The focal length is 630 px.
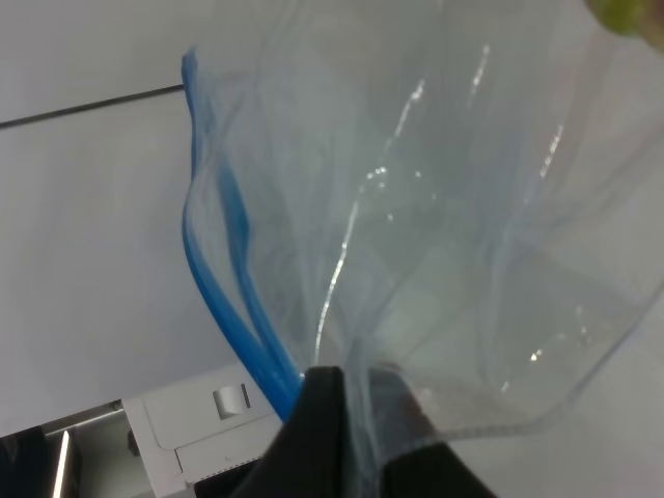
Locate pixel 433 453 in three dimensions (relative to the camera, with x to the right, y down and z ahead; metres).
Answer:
(0.014, 0.028, 0.087)

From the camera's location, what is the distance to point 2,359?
0.748 metres

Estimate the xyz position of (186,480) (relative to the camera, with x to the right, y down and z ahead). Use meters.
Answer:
(-0.332, 0.518, 1.429)

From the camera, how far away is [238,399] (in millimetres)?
1393

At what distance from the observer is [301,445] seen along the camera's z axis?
0.287 ft

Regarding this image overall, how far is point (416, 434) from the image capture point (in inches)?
3.61

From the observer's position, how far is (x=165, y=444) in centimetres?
138.4

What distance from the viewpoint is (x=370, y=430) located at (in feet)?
0.319

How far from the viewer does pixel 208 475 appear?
4.715ft

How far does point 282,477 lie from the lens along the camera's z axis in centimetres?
8.0

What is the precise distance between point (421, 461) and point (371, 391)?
0.020 m

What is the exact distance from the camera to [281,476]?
80 millimetres

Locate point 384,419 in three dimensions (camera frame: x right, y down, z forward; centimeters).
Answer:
(0.8, 2.6, 9.6)
